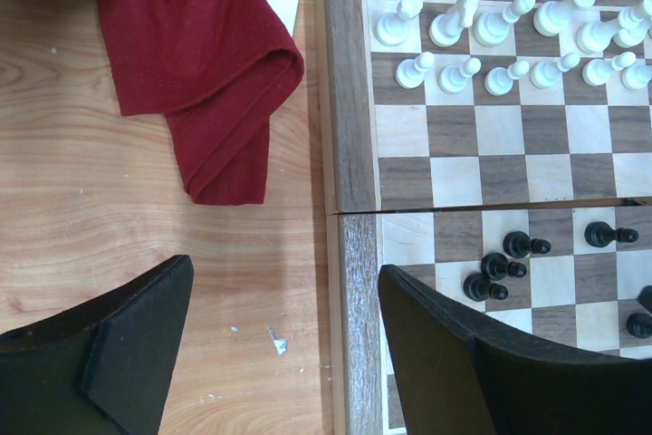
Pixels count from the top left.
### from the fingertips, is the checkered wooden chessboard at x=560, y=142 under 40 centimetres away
Yes.

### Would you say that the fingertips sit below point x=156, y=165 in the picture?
Yes.

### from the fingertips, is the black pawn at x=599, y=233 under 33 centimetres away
Yes.

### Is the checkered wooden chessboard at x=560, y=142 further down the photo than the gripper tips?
No.

